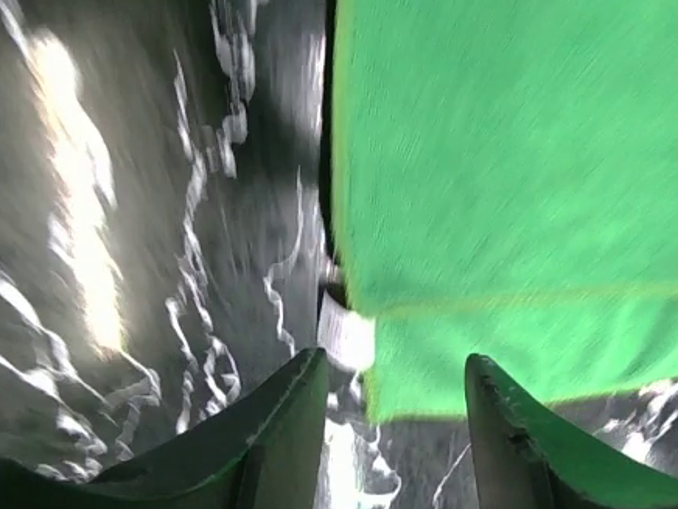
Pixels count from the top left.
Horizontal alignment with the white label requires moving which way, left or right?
left
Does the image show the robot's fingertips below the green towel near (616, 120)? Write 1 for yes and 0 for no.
1
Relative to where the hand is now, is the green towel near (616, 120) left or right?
right
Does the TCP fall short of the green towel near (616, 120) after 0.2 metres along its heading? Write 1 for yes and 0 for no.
0
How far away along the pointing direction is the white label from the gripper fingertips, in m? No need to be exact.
about 0.05 metres
